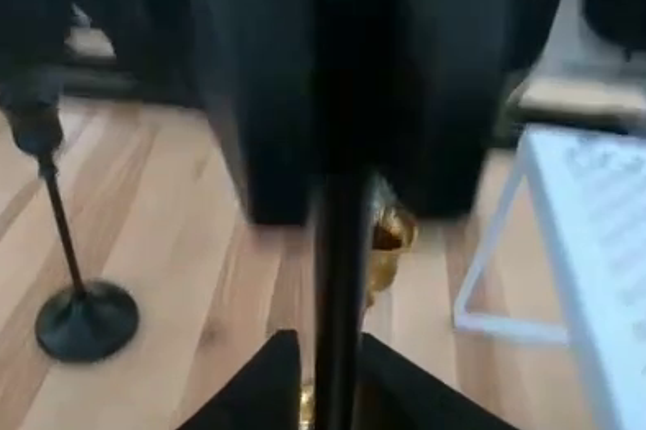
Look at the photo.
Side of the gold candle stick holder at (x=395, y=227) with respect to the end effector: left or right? right
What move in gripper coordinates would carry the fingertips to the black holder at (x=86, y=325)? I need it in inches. left 5.3, down 4.0, forward 8.3
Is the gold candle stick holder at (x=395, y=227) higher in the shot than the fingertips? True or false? True
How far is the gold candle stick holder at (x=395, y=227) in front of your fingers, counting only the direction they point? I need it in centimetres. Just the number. 10.8
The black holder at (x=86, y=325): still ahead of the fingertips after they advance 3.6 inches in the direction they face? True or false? True
